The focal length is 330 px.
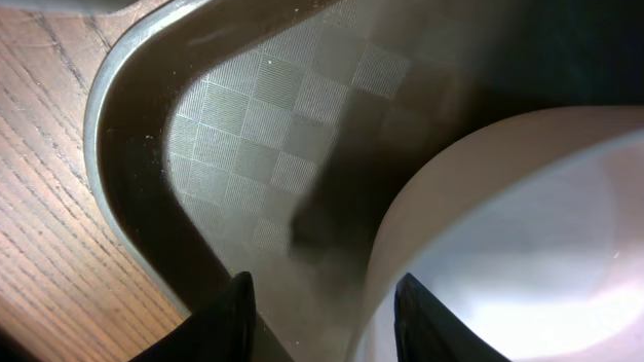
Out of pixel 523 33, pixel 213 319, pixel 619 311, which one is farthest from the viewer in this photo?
pixel 619 311

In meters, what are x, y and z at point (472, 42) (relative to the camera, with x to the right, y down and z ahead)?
(0.040, -0.037, 0.088)

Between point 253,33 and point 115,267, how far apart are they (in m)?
0.10

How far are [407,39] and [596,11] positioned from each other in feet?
0.16

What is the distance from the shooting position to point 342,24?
0.282ft

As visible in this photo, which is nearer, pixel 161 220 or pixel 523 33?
pixel 523 33

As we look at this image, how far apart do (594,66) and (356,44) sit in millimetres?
65

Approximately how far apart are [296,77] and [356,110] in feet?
0.06

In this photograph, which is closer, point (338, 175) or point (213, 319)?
point (213, 319)

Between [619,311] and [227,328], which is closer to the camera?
[227,328]

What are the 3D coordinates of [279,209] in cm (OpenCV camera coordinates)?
(-1.4, 0.9, 11.0)

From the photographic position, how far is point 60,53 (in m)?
0.09

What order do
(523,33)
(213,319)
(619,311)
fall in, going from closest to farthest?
(213,319)
(523,33)
(619,311)

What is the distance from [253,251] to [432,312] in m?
0.07

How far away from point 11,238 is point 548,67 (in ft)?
0.61

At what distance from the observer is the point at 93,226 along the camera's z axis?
117mm

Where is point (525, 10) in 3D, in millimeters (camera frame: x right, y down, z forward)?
(52, -44, 85)

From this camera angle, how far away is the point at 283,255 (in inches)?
4.66

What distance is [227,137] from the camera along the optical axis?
0.10 meters

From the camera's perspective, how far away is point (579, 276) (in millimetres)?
105

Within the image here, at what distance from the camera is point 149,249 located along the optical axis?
0.370 ft

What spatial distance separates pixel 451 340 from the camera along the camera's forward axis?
2.35 inches

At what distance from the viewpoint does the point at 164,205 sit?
0.11 m
